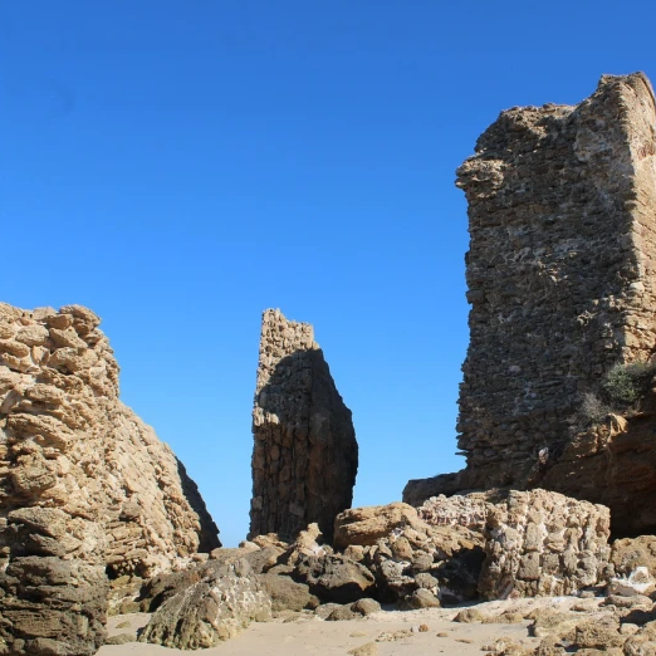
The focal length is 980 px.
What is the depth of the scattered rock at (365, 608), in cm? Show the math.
Endpoints: (353, 611), (378, 602)
Actual size ≈ 25.1 cm
Apparent size = √((378 - 353)² + (611 - 602)²) = 27 px
Depth = focal length × actual size / apparent size = 980 × 25.1 / 27 = 911.0 cm
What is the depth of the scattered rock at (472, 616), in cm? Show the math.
Endpoints: (453, 617), (487, 616)
Actual size ≈ 29.3 cm
Apparent size = √((487 - 453)² + (617 - 616)²) = 34 px
Depth = focal length × actual size / apparent size = 980 × 29.3 / 34 = 844.5 cm
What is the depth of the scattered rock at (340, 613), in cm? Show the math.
Endpoints: (325, 618), (359, 615)
Actual size ≈ 31.8 cm
Apparent size = √((359 - 325)² + (618 - 615)²) = 34 px
Depth = focal length × actual size / apparent size = 980 × 31.8 / 34 = 916.6 cm
